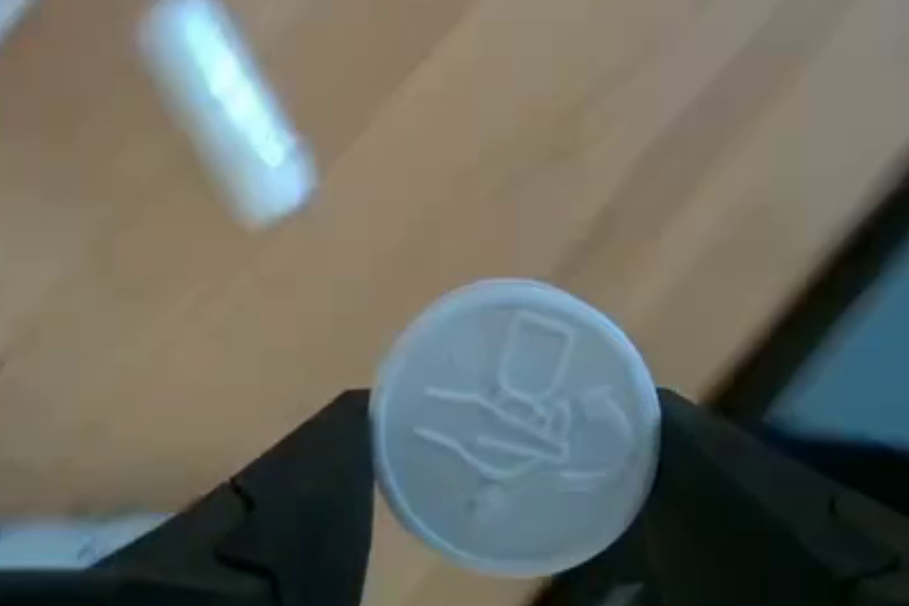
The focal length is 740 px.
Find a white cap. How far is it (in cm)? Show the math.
Pixel: (513, 454)
Edges: (387, 352), (641, 504)
Apparent span = sqrt((641 - 387)^2 + (504 - 352)^2) = 296 px
Physical span ≈ 3.9 cm
Depth = focal length * physical span / apparent span = 740 * 3.9 / 296 = 9.8 cm
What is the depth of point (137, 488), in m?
0.29
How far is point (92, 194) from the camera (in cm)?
26.7
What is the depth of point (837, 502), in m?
0.07
